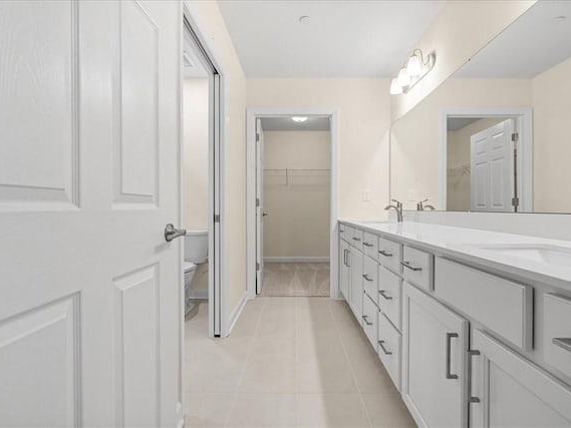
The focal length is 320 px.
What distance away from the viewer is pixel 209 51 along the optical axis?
6.54ft

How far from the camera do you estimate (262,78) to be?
3.42m

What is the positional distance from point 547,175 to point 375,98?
231 cm

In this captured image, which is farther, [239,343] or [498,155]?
[239,343]

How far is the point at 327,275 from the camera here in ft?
15.0

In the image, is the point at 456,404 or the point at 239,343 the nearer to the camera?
the point at 456,404

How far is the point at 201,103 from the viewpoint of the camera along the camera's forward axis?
344 cm

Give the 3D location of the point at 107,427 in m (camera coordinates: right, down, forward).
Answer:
(-0.42, 0.50, 0.77)

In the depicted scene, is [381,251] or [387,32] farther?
[387,32]

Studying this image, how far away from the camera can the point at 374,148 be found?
3393mm

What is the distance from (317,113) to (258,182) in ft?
3.17

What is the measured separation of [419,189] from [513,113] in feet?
4.01

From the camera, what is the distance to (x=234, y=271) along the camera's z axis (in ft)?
8.96

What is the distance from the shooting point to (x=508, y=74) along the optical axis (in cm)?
157

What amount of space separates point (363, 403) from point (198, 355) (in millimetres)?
1080

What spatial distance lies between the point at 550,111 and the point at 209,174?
2.00 m

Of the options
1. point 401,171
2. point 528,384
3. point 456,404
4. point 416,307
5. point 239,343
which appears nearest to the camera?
point 528,384

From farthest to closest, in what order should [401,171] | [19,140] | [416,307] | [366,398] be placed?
[401,171] → [366,398] → [416,307] → [19,140]

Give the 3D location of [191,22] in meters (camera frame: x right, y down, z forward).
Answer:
(-0.48, -0.98, 1.65)

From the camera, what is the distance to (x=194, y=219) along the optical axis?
342 cm

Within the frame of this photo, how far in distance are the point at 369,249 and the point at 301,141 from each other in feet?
12.9

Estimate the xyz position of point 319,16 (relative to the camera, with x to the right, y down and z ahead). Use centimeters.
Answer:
(25, -145, 235)

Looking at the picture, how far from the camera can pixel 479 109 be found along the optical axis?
1.80 m
